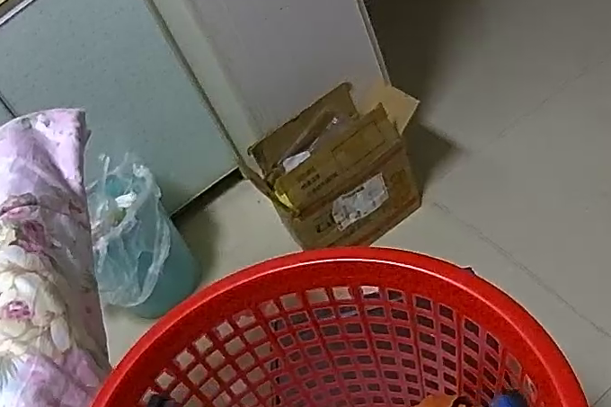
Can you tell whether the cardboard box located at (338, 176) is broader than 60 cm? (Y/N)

N

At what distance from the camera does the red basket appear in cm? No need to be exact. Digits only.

28

